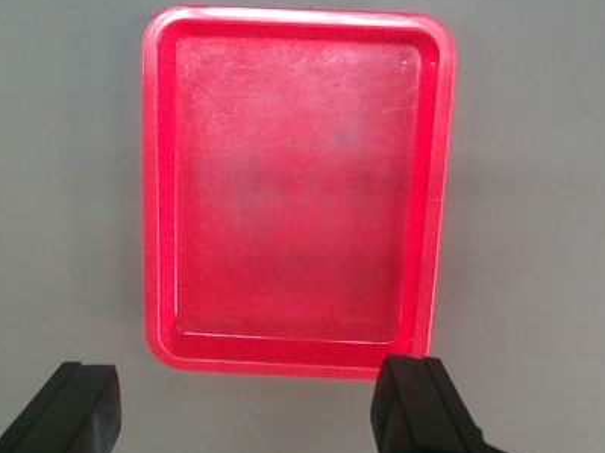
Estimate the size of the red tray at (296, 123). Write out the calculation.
Real size ≈ 33.1 cm
Edge pixels: (286, 375), (300, 11)
Size in pixels = √((300 - 286)² + (375 - 11)²) = 364 px
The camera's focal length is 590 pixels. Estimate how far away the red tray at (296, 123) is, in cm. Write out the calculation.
Depth = focal length · real size / size in pixels = 590 · 33.1 / 364 = 53.7 cm
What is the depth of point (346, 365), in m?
0.554
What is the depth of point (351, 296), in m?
0.561
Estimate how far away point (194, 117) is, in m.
0.534
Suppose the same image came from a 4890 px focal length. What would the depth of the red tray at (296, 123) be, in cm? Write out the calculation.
Depth = focal length · real size / size in pixels = 4890 · 33.1 / 364 = 444.7 cm
